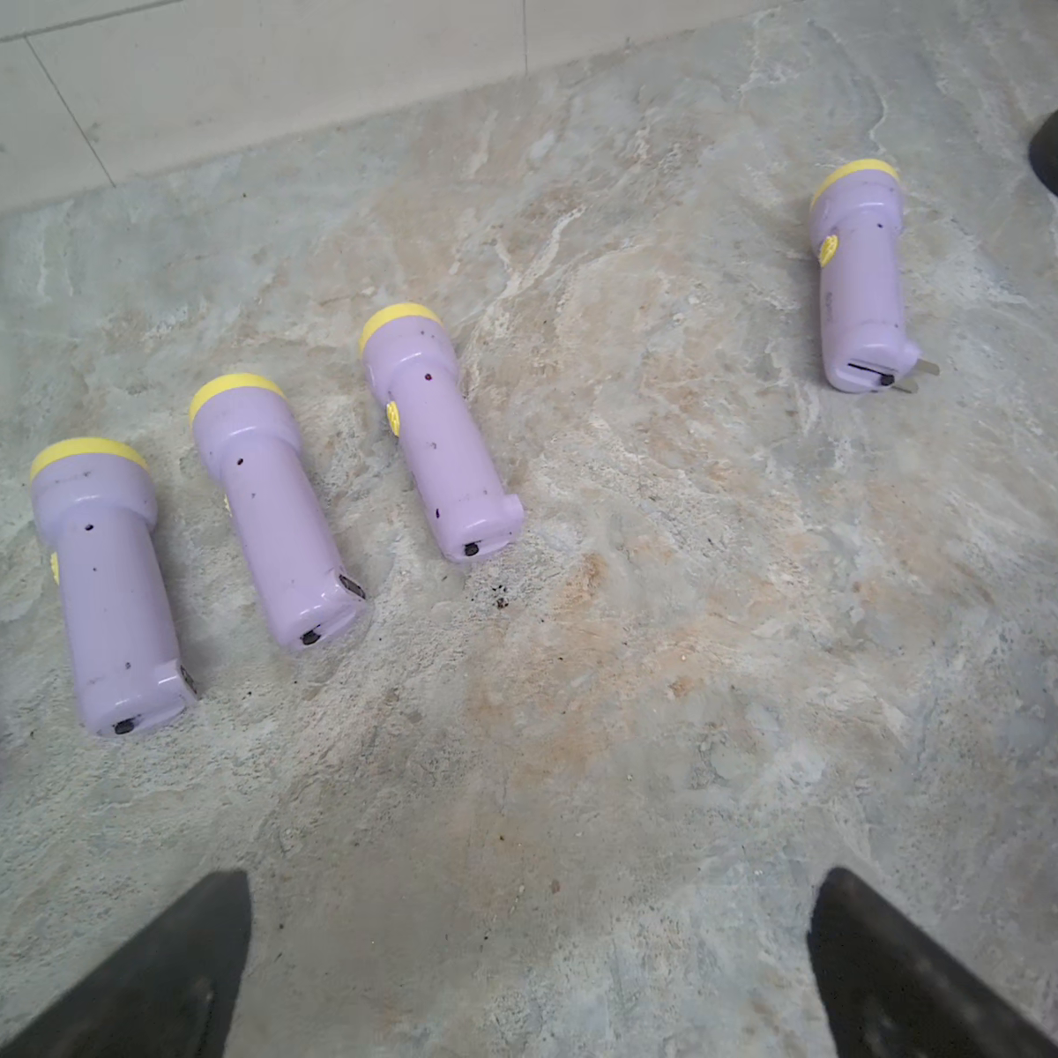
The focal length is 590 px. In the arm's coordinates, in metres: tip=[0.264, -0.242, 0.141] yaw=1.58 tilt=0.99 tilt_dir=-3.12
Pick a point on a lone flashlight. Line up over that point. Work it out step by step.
Lone flashlight: at (860, 277)
Spot straight below the gripper: (540, 904)
Error right in the picture ≈ 0.163 m
Error up in the picture ≈ 0.255 m
Picture right, in the arm's axes = (cos(yaw), sin(yaw)) = (cos(1.58), sin(1.58)) = (-0.009, 1.000)
Picture up, in the arm's axes = (-sin(yaw), cos(yaw)) = (-1.000, -0.009)
Move = error right × picture right + error up × picture up = 0.163 × (-0.009, 1.000) + 0.255 × (-1.000, -0.009) = (-0.256, 0.161) m
New position = tip + move = (0.264, -0.242) + (-0.256, 0.161) = (0.008, -0.081) m
Distance to move = √((-0.256)² + 0.161²) = 0.302 m
Lined up before the move (within 0.02 m)? 0.302 ≥ 0.02, so no
